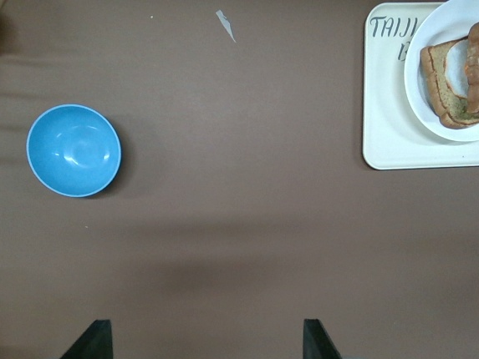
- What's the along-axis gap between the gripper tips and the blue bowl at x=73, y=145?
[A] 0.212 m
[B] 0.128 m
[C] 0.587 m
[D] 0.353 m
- D
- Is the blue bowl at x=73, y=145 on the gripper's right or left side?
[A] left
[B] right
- A
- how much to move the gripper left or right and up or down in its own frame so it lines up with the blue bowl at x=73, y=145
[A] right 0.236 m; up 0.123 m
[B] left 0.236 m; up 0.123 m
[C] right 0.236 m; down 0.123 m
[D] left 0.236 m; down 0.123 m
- B
